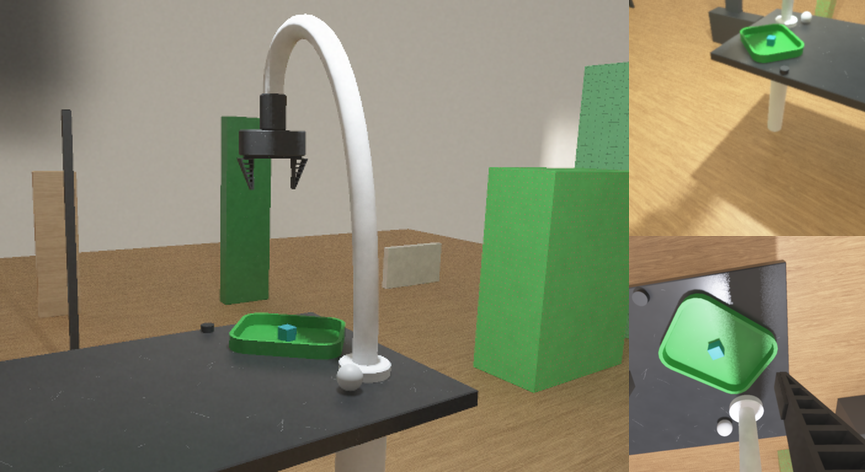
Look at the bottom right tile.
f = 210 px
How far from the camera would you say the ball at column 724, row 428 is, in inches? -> The camera is separated from the ball at column 724, row 428 by 21.7 inches.
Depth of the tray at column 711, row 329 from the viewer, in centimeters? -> The camera sees the tray at column 711, row 329 at a depth of 42.6 centimeters.
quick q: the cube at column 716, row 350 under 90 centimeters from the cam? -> yes
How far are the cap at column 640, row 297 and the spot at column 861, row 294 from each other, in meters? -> The real-world distance between the cap at column 640, row 297 and the spot at column 861, row 294 is approximately 1.077 meters.
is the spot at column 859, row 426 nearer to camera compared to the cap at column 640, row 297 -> no
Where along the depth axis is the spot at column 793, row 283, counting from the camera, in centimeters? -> From the viewpoint of this photo, the spot at column 793, row 283 is 102.9 centimeters away.
